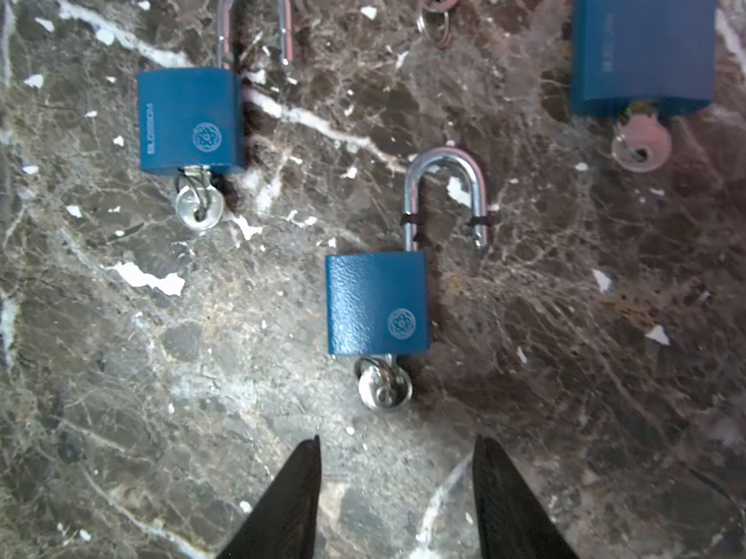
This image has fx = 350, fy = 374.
1. How far in front of the end effector tip, along its axis, is the blue padlock near (375, 285) in centimeters? Just the number.
4.6
2. Are you pointing at the blue padlock near (375, 285) closely enough that the miss is under 5cm?
yes
